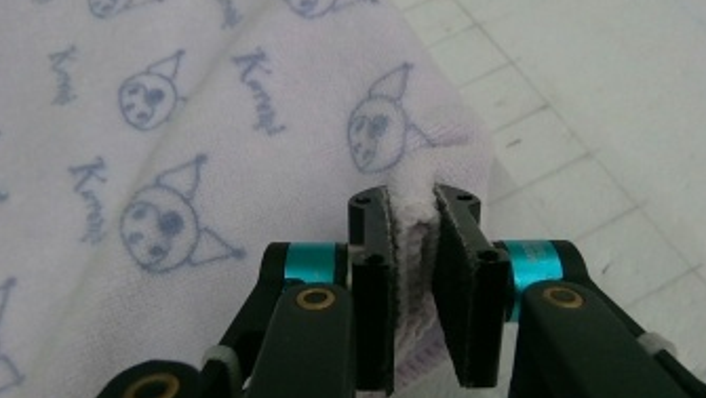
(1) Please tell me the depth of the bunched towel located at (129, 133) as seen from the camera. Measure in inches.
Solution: around 5.8 inches
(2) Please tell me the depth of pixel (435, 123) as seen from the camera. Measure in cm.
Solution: around 11.5 centimeters
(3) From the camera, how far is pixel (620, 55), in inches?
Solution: around 5.4 inches
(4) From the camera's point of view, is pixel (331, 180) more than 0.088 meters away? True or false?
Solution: true
